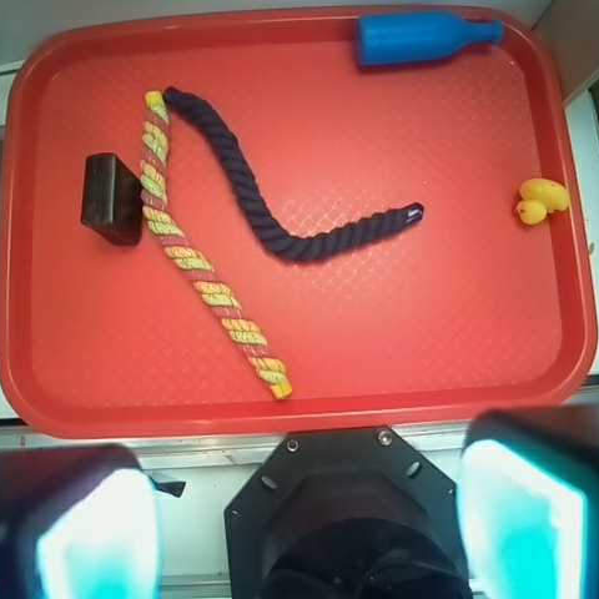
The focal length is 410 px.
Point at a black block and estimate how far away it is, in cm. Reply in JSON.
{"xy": [112, 197], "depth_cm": 25.6}
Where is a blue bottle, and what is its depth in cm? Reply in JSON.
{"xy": [419, 39], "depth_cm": 28.7}
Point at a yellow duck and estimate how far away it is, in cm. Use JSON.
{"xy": [540, 200], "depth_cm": 28.2}
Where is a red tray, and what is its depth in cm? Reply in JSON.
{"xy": [432, 326], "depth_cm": 28.9}
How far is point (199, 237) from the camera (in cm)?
29.1
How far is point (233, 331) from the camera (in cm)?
28.0
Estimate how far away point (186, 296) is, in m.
0.29
